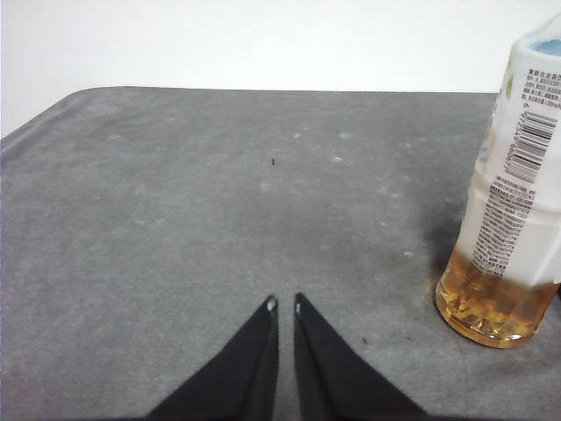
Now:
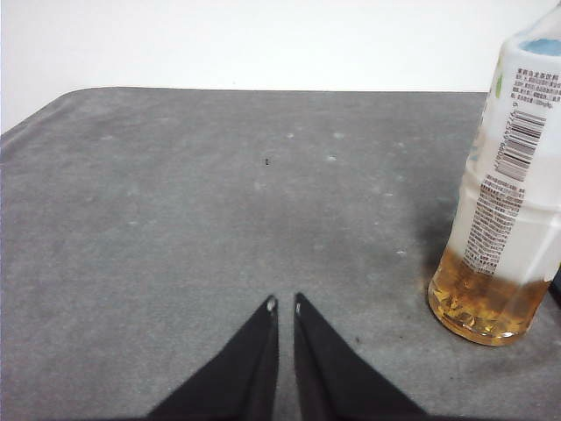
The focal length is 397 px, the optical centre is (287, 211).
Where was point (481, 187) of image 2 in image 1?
[491, 188]
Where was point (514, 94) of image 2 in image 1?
[525, 95]
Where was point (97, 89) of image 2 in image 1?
[105, 88]
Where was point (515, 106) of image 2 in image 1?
[526, 107]
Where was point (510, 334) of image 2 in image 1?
[518, 337]
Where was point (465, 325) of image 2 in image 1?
[472, 327]
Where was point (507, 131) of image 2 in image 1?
[518, 132]
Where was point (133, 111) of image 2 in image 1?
[140, 111]
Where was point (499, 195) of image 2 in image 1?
[508, 196]
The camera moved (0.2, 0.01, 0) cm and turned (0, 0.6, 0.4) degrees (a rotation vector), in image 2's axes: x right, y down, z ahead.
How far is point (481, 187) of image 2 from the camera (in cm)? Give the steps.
Match in image 1: (491, 188)
Lens distortion: small
Without the rotation = (491, 188) rotated by (0, -0.6, -0.4) degrees = (486, 187)
Parallax in x = 486 - 481 = 5 px, too small to triangulate
Estimated depth ~ 21.3 cm
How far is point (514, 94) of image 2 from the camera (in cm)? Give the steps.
Match in image 1: (525, 95)
Lens distortion: small
Without the rotation = (525, 95) rotated by (0, -0.6, -0.4) degrees = (519, 94)
Parallax in x = 519 - 514 = 5 px, too small to triangulate
Estimated depth ~ 18.4 cm
